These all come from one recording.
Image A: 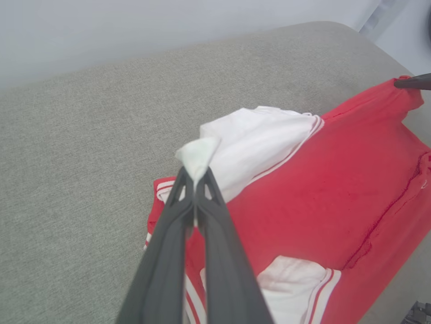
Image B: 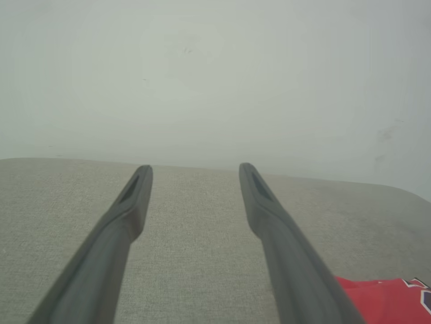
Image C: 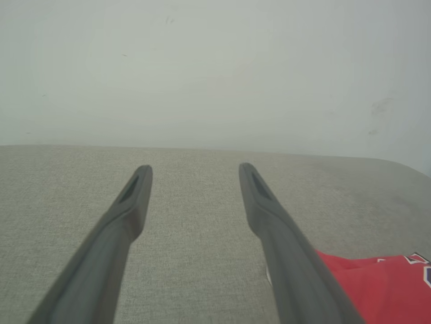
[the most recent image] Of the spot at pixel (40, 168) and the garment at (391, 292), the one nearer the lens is the garment at (391, 292).
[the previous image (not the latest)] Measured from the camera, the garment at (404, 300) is twenty-three centimetres away.
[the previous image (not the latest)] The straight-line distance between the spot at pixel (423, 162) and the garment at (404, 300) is ninety-three centimetres.
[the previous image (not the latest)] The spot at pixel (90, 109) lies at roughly sixty centimetres from the camera.
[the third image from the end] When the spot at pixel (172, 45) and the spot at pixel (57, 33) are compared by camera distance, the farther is the spot at pixel (172, 45).
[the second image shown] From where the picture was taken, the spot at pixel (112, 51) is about fifty-five centimetres away.
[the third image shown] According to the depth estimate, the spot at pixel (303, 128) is seventy-five centimetres from the camera.
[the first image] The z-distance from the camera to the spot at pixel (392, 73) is forty-eight centimetres.
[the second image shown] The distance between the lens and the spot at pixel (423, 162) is eighty-nine centimetres.
